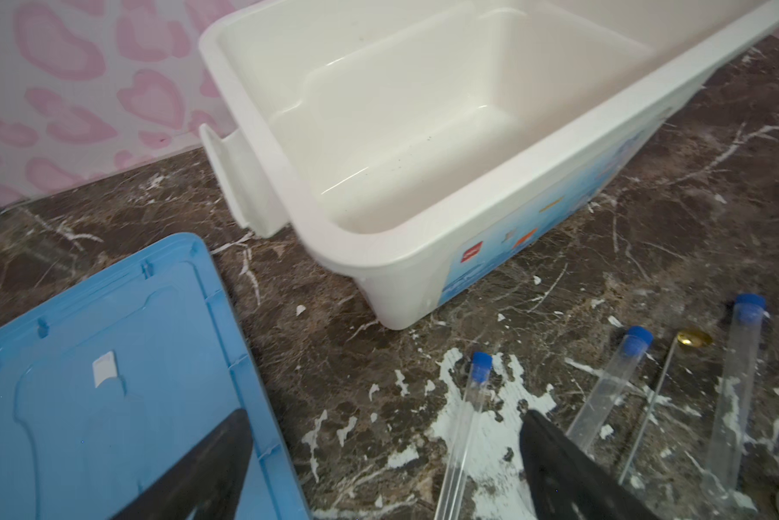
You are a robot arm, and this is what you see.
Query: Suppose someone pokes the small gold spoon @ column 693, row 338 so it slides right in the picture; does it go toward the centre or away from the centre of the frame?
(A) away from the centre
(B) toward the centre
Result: (A)
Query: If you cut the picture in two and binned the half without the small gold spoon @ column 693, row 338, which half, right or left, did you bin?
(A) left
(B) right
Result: (A)
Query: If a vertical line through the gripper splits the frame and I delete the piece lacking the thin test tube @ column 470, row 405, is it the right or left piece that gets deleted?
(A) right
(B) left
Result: (B)
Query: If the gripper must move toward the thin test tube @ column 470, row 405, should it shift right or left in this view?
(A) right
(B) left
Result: (A)
